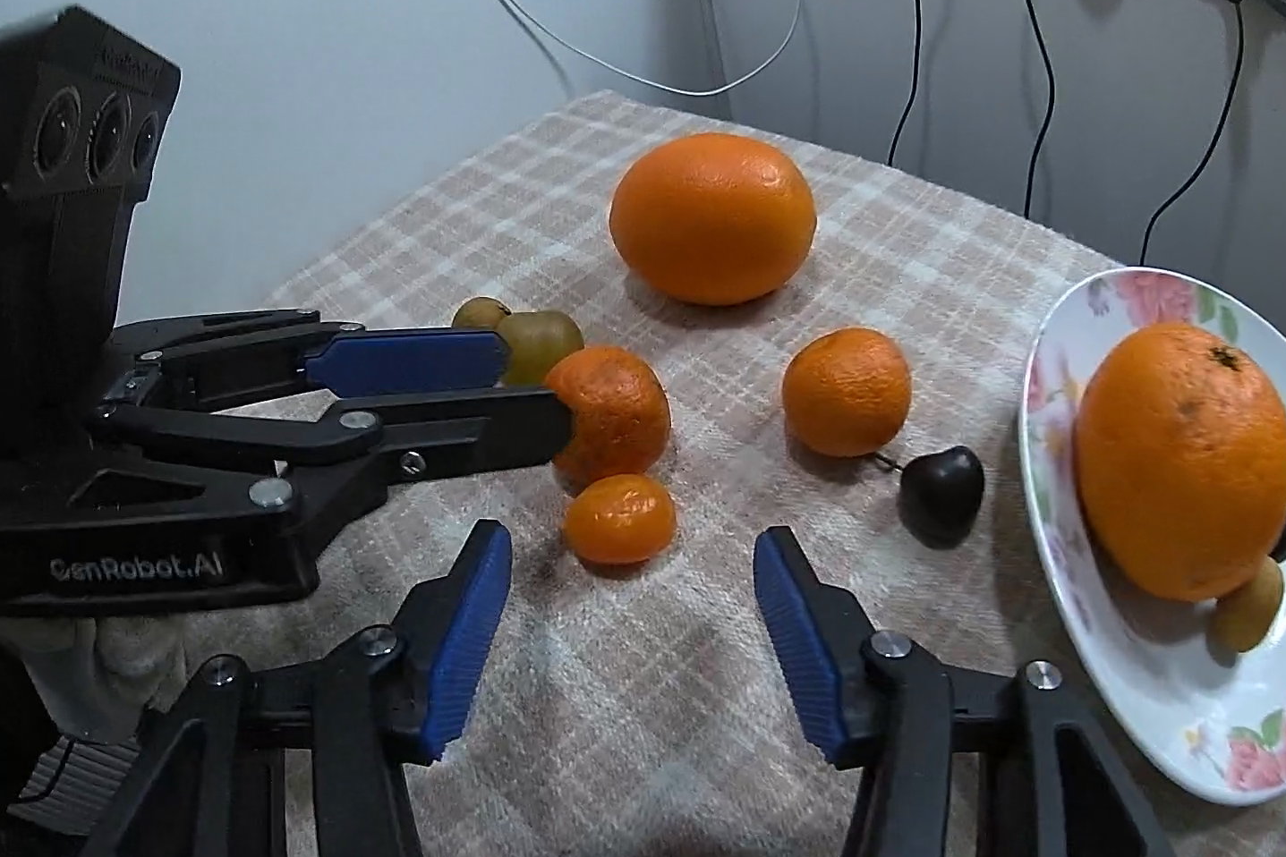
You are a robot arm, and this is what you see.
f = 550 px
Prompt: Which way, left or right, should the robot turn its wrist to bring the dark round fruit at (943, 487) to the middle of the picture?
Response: right

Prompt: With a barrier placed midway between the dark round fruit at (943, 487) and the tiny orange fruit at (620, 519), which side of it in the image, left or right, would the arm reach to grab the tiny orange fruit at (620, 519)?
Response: left

